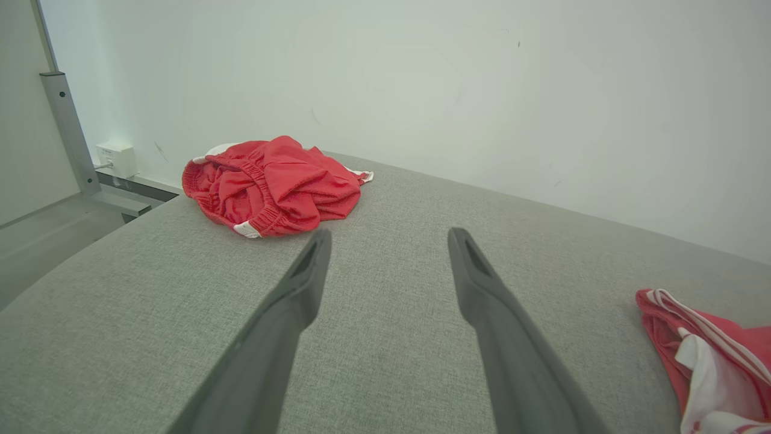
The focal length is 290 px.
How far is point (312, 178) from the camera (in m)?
0.310
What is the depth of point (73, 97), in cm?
68.2
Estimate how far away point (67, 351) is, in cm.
18.5
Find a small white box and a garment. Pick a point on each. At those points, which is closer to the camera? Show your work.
Small white box: pixel (116, 152), depth ≈ 75.4 cm
Garment: pixel (268, 187), depth ≈ 29.5 cm
Depths: 29.5 < 75.4
Closer to the camera: garment
